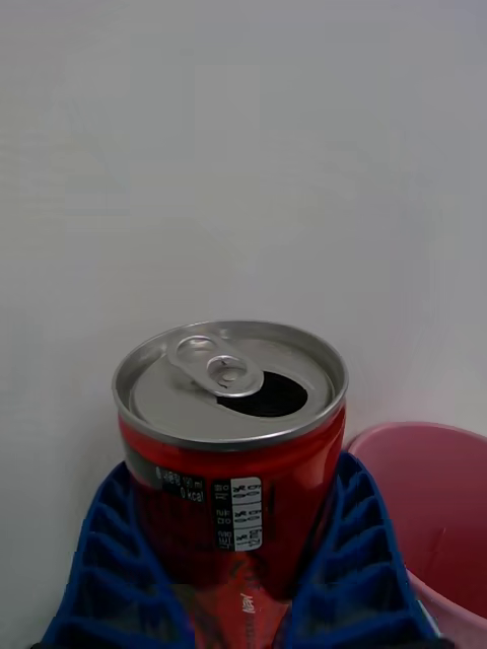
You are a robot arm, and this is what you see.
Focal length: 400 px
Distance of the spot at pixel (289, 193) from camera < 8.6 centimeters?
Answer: No.
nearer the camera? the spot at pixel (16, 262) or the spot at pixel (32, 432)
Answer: The spot at pixel (16, 262).
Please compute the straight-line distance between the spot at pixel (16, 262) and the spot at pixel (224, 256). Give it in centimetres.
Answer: 8.1 centimeters.
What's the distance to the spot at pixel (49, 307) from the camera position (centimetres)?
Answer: 14.2 centimeters.
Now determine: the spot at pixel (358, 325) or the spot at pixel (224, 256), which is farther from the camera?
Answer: The spot at pixel (358, 325).
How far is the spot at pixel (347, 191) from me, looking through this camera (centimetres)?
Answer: 20.4 centimeters.
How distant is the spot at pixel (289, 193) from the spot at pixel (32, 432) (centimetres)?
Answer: 15.0 centimeters.
